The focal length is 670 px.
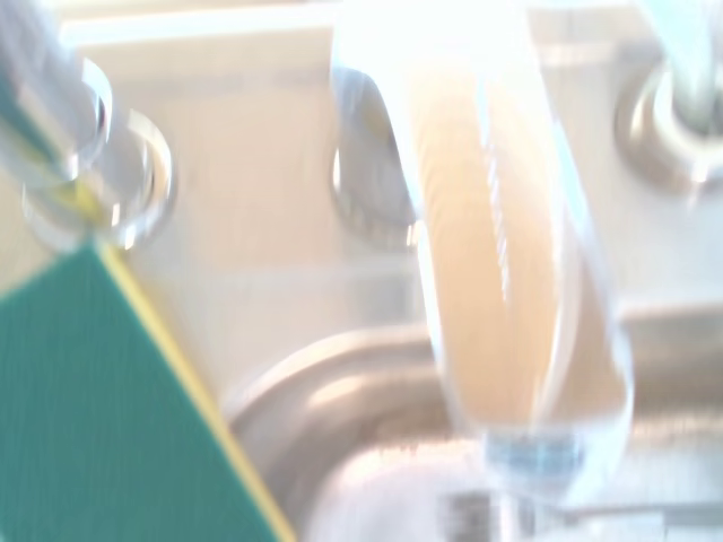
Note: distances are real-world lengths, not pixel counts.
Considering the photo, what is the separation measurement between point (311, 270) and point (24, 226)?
0.472 ft

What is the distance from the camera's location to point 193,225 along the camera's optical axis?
35.2 cm

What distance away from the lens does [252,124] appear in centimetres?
36.3

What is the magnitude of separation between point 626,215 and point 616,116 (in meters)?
0.05

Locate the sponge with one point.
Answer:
(103, 419)

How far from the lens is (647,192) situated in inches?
13.81

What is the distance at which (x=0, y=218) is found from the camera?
34.1 centimetres

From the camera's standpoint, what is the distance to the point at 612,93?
0.36 metres

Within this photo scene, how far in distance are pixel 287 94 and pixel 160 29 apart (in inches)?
3.01

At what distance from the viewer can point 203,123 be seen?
36.1 centimetres

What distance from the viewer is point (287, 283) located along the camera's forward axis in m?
0.35

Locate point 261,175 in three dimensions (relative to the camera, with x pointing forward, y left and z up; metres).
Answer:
(0.359, 0.058, 0.053)

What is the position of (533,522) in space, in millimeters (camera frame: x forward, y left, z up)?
(383, -91, -139)

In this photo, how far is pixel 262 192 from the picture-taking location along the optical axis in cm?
35.8

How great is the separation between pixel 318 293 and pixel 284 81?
0.381 ft
